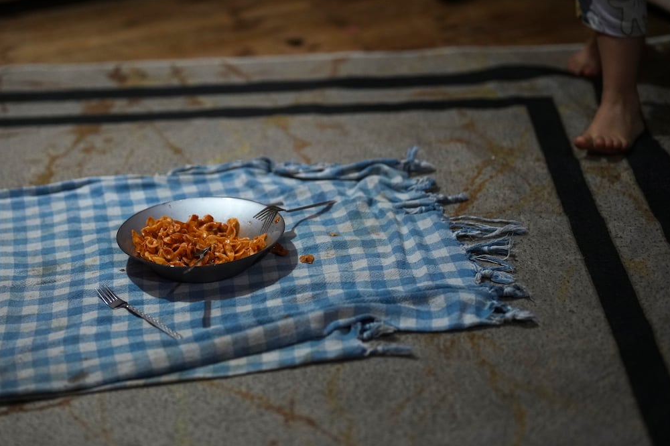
Out of the metal bowl and the pasta with tomato sauce, which has the greater longest dimension?
The metal bowl
